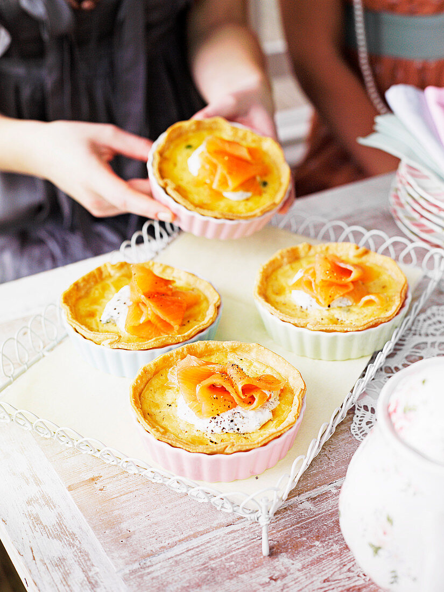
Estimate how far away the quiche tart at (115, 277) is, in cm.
73.6
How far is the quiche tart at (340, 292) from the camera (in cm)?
75.0
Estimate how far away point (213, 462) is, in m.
0.632
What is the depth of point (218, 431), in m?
0.651
